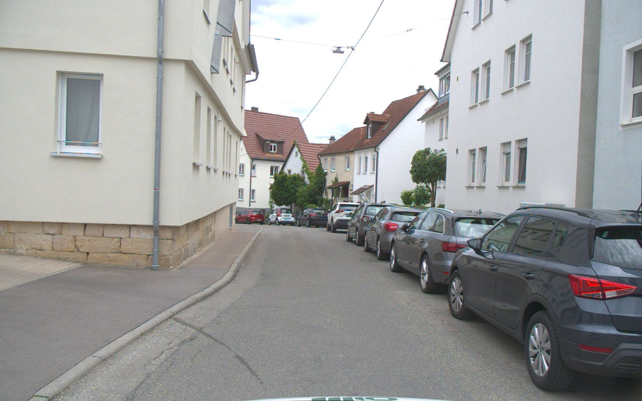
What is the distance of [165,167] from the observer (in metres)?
10.1

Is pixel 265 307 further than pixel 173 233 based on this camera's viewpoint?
No

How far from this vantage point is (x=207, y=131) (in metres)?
13.4

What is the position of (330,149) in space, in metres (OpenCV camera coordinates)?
(0.44, -4.40, 51.84)

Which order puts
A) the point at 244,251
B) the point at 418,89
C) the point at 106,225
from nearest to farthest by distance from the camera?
the point at 106,225, the point at 244,251, the point at 418,89

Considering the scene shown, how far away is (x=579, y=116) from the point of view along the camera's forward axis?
12315mm

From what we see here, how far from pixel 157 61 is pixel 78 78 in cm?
151

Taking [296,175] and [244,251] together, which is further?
[296,175]

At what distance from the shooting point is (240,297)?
861 centimetres

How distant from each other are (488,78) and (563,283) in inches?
604

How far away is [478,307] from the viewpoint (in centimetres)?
661

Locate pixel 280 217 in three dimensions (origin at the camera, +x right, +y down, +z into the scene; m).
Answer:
(-4.16, 1.72, 48.88)

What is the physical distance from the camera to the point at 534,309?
16.6ft

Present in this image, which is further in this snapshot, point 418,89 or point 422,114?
point 418,89

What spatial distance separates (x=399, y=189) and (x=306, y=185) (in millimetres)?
16721

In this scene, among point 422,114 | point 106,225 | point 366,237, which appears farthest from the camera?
point 422,114

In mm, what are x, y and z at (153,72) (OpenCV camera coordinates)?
(-3224, -2226, 10084)

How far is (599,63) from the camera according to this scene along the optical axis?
468 inches

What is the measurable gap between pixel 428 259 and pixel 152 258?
5.13m

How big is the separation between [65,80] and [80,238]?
282cm

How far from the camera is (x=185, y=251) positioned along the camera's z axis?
1158 cm

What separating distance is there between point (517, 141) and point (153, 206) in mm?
10609

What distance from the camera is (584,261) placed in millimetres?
4509
